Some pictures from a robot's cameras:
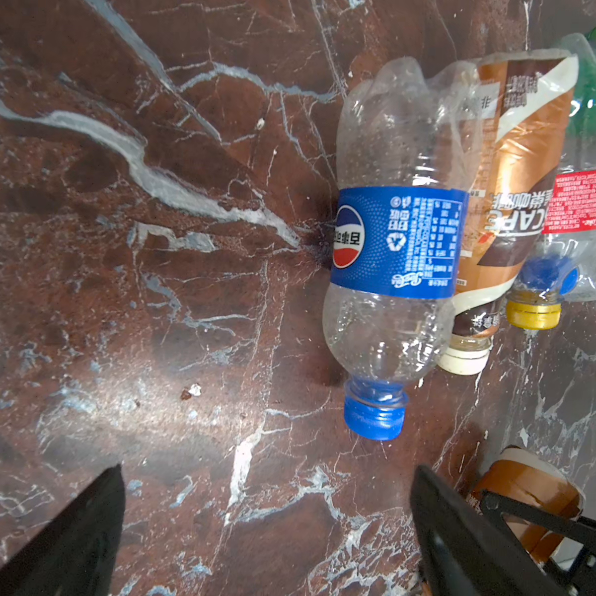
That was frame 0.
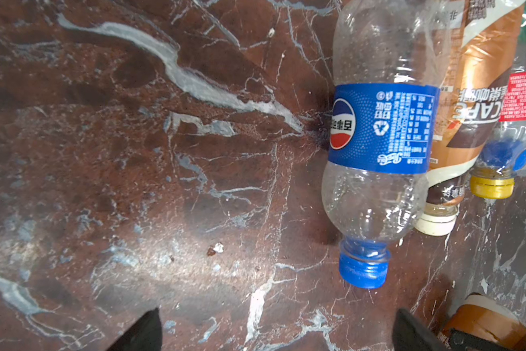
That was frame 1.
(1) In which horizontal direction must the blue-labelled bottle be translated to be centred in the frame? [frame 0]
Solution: Left.
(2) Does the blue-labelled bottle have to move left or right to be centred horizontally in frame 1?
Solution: Left.
